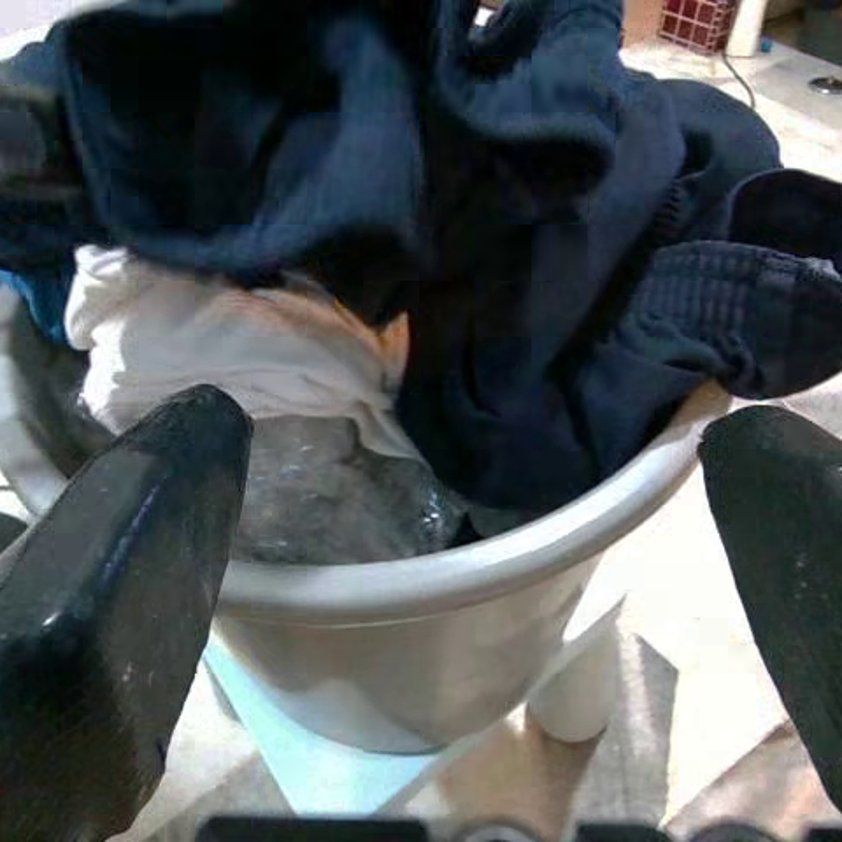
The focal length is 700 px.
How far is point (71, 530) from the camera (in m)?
0.064
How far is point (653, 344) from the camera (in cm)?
24.5
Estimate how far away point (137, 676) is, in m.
0.066
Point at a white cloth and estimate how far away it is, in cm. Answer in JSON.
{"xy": [160, 332], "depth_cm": 24.7}
